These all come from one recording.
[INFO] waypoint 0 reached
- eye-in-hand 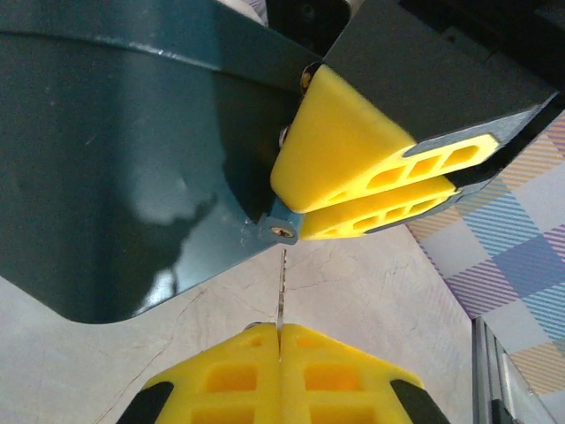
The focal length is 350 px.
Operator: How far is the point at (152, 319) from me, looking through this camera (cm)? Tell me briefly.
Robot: I'd say 17.8 cm.
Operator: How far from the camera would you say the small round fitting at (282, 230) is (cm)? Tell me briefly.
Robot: Close to 11.2 cm.
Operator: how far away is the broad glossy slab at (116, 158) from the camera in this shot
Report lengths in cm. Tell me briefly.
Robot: Approximately 6.9 cm.
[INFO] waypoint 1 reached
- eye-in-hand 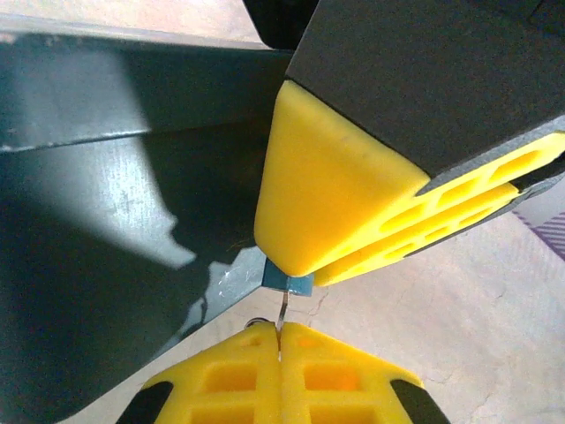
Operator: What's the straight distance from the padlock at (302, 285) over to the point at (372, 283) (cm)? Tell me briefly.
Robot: The distance is about 17.1 cm.
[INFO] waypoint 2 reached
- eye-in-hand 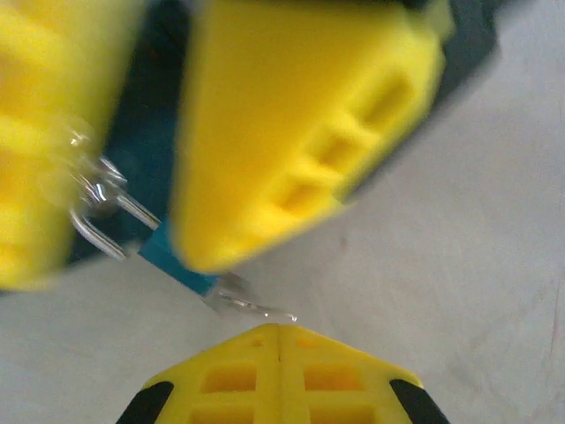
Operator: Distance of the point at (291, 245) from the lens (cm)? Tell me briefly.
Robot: Maybe 14.8 cm.
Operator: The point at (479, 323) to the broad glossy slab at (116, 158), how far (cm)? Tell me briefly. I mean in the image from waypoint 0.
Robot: approx 71.7 cm
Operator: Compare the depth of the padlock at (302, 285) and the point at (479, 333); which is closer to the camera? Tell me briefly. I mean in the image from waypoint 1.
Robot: Looks like the padlock at (302, 285).
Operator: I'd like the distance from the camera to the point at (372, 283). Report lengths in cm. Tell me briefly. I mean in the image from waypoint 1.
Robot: I'd say 25.0 cm.
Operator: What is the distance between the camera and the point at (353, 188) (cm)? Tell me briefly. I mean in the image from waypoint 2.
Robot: Depth: 7.0 cm.
